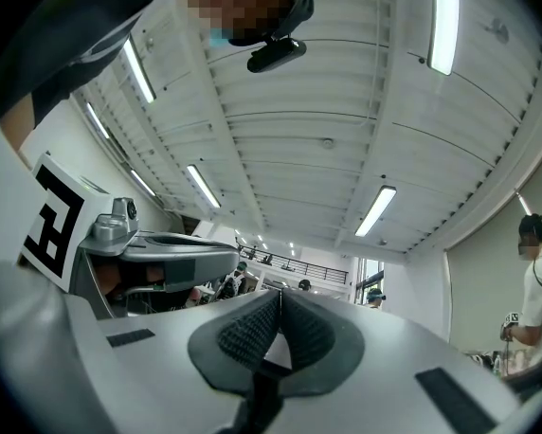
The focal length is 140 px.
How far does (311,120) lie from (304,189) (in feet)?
4.500

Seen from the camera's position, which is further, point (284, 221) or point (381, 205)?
point (284, 221)

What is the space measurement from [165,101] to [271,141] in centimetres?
235.5

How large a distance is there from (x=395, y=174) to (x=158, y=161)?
593.9 centimetres

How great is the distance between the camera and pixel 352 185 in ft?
7.566

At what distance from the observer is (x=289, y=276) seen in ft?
14.998

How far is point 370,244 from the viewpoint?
3440 millimetres

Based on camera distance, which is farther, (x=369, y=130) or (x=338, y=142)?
(x=338, y=142)

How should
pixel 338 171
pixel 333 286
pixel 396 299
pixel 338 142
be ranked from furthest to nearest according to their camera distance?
1. pixel 333 286
2. pixel 396 299
3. pixel 338 171
4. pixel 338 142

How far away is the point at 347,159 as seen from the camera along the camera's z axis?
1962mm

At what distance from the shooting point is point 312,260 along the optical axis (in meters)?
4.596

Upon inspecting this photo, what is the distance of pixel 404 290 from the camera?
266.9cm

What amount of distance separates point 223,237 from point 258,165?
10.656 ft

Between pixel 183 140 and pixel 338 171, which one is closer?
pixel 338 171

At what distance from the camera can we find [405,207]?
2126 millimetres

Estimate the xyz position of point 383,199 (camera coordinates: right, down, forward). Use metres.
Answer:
(1.676, -0.260, 1.782)

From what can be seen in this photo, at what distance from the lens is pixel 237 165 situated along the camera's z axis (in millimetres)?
2826

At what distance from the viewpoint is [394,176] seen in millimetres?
1786

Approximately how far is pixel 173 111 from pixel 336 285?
6.330 m

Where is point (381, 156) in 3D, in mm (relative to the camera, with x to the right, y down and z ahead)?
(1596, -879, 1653)

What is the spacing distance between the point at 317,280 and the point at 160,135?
6206 mm

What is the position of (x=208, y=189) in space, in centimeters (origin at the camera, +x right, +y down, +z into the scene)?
(-155.3, -69.2, 340.9)

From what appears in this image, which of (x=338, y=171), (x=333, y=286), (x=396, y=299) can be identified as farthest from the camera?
(x=333, y=286)
